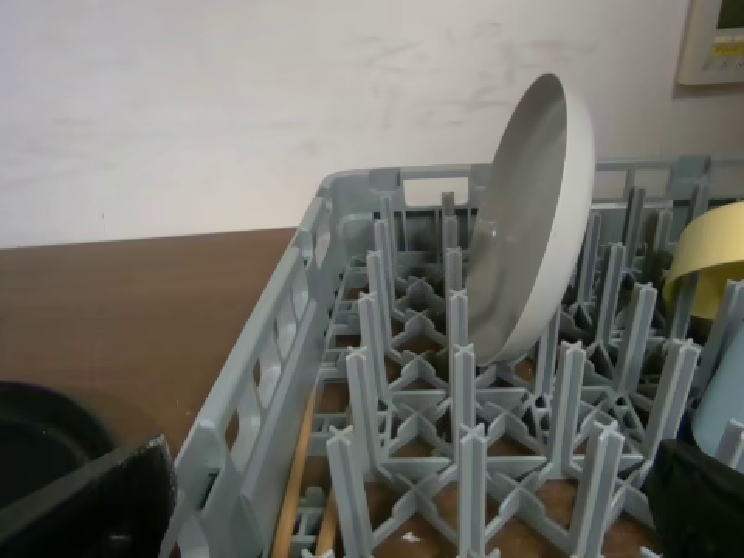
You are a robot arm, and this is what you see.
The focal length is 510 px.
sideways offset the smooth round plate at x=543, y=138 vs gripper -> Relative to the jaws, the side-to-side position of the smooth round plate at x=543, y=138 is 8.7 cm to the right.
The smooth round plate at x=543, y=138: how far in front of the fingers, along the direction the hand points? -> The forward distance from the fingertips along the approach axis to the smooth round plate at x=543, y=138 is 27.2 cm.
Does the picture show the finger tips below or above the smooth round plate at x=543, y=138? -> The finger tips appear below the smooth round plate at x=543, y=138 in the picture.
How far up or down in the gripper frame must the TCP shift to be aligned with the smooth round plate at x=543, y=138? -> Looking through the wrist camera, the vertical separation between the gripper's forward line and the smooth round plate at x=543, y=138 is 1.6 cm up.
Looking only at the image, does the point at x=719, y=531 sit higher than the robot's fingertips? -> No.
